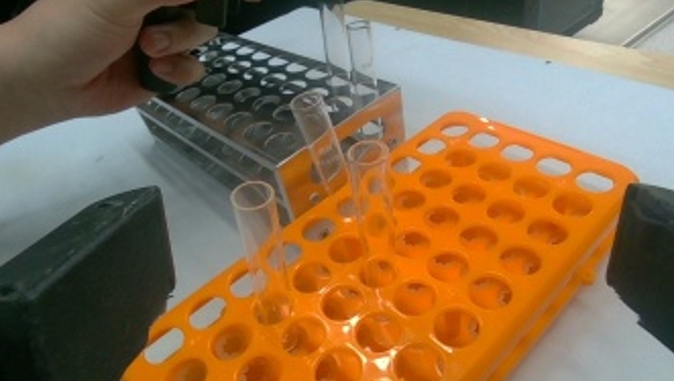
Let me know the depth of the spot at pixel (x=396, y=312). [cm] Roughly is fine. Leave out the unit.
18
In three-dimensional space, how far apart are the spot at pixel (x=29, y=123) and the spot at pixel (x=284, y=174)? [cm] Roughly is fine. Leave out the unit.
17
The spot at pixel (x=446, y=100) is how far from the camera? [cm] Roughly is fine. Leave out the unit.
40
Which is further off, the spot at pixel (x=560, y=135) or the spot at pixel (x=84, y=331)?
spot at pixel (x=560, y=135)
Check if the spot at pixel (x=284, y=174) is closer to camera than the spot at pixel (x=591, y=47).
yep
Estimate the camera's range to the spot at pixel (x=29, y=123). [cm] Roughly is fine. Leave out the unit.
29
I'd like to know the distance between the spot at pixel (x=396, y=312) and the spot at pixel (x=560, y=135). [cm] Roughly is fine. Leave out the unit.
22
